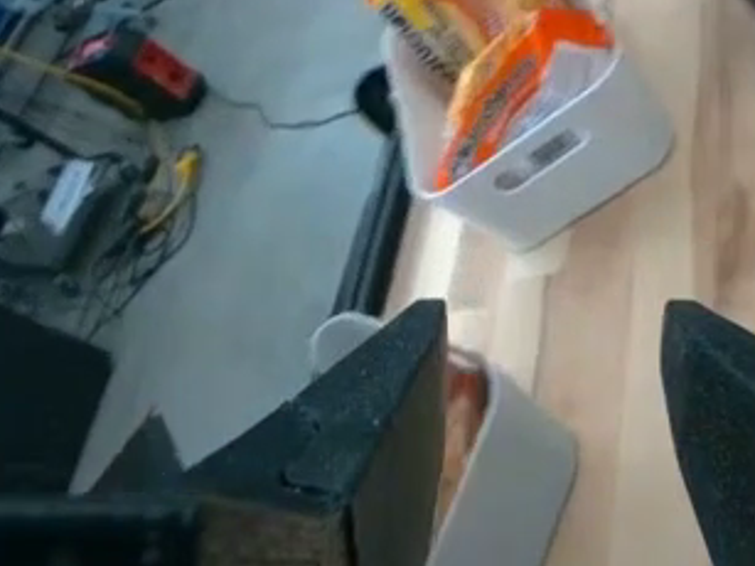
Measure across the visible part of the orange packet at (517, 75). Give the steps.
Physical size ≈ 9.9 cm
Endpoints: (448, 141), (585, 13)
Size in pixels = sqrt((585 - 448)^2 + (141 - 13)^2) = 187 px
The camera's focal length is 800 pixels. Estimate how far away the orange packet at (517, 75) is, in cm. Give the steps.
Distance = focal length * physical size / size in pixels = 800 * 9.9 / 187 = 42.4 cm
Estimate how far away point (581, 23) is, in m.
0.415
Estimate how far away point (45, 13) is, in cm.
366.6
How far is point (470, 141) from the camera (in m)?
0.427
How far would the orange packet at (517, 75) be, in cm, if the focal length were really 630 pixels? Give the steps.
Distance = focal length * physical size / size in pixels = 630 * 9.9 / 187 = 33.4 cm
